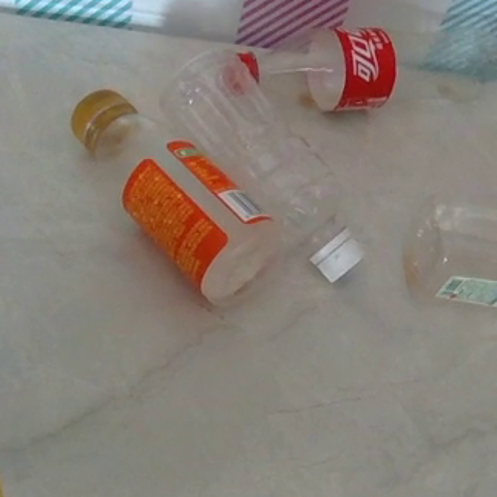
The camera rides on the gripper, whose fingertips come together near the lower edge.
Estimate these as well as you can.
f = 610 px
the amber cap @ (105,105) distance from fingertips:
13 inches.
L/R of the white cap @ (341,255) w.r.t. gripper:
Right.
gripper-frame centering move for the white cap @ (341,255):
1 inch right, 4 inches down.
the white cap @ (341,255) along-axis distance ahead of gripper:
11 inches.
